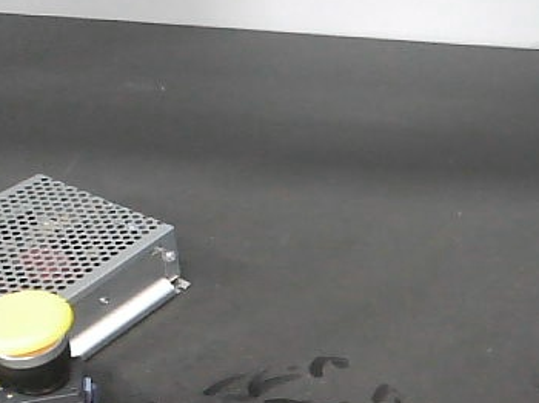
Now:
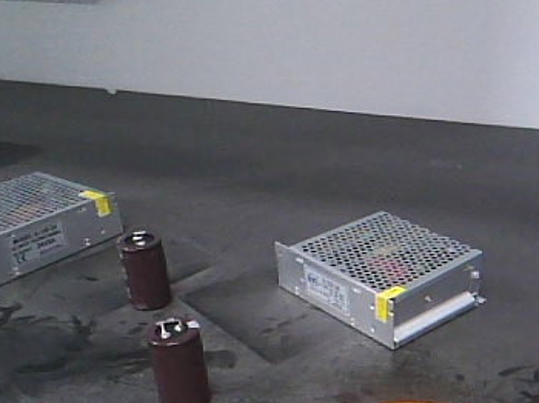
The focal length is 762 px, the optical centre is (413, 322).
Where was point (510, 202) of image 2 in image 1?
[227, 135]
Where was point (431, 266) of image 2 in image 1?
[103, 256]
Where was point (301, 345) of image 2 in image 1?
out of view
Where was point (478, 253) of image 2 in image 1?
[168, 228]
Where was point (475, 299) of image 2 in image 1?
[175, 285]
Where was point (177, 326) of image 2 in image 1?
out of view
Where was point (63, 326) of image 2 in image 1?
out of view
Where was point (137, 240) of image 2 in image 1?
out of view
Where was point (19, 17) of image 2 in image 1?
out of view
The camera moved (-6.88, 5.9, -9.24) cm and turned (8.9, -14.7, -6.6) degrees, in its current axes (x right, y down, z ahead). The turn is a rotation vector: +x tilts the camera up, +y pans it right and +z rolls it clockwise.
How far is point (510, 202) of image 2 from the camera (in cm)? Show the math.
Match in image 1: (227, 135)
Lens distortion: small
Corrected for the turn = (227, 135) rotated by (-8.9, 14.7, 6.6) degrees = (443, 252)
Disparity in x = 443 - 510 = -67 px
Pixels from centre = 443 - 413 = 30 px
Depth = (focal length * move right - pixels from centre * move ahead) / disparity = (762 * (-6.88) - 30 * (-9.24)) / (-67) = (-5242.56 - (-277.2)) / (-67) = -4965.36 / (-67) = 74.1 cm
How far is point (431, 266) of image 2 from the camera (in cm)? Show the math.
Match in image 1: (103, 256)
Lens distortion: small
Corrected for the turn = (103, 256) rotated by (-8.9, 14.7, 6.6) degrees = (316, 353)
Disparity in x = 316 - 431 = -115 px
Pixels from centre = 316 - 413 = -97 px
Depth = (focal length * move right - pixels from centre * move ahead) / disparity = (762 * (-6.88) - (-97) * (-9.24)) / (-115) = (-5242.56 - 896.28) / (-115) = -6138.84 / (-115) = 53.4 cm
